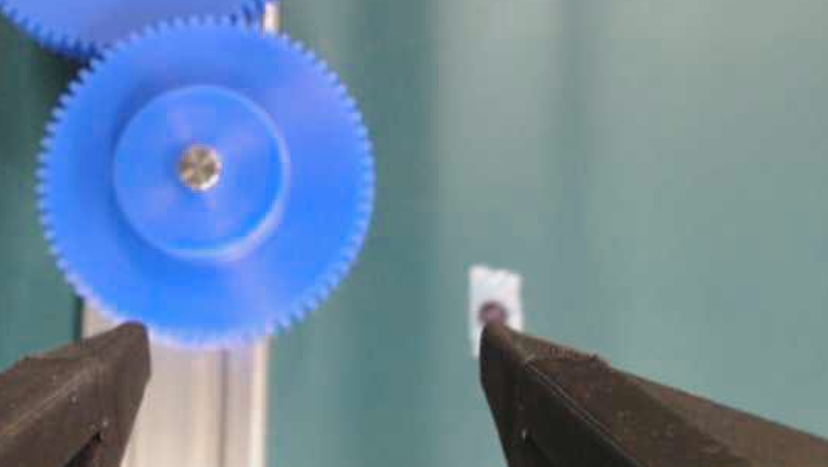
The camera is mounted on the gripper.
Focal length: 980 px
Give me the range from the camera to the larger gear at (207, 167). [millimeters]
~271 mm.
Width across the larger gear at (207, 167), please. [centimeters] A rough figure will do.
~10 cm.
